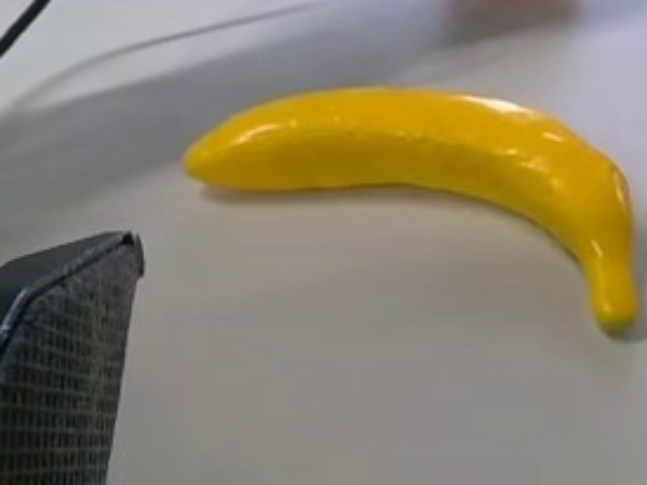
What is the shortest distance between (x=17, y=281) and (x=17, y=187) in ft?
0.899

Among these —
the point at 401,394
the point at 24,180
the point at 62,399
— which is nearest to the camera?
the point at 62,399

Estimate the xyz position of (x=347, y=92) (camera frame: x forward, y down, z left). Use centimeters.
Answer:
(31.6, -5.1, -0.8)

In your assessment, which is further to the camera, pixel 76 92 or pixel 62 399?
pixel 76 92

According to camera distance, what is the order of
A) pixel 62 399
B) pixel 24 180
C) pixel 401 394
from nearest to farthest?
pixel 62 399, pixel 401 394, pixel 24 180

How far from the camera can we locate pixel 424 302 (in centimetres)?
27.7

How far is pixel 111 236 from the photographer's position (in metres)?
0.093

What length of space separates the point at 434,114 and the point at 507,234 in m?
0.047

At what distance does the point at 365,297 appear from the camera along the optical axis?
0.280 m

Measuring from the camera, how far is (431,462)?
23.0 cm

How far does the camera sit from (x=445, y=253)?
0.969ft

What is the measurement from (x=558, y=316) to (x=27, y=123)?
0.728ft

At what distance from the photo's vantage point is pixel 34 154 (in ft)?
1.157

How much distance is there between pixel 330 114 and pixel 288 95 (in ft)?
0.230

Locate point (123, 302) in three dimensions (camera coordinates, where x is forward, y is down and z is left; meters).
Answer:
(0.096, 0.006, 0.020)

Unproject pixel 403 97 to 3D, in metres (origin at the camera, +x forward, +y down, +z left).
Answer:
(0.313, -0.049, -0.027)

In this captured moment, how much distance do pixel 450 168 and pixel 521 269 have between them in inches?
1.67

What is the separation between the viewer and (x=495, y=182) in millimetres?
298

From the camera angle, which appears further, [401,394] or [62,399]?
[401,394]

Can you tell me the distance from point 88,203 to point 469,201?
0.432 feet

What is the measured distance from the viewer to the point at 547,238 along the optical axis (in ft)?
0.978

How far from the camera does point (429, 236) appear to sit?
30.2 cm

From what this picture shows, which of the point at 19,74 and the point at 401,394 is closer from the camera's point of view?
the point at 401,394
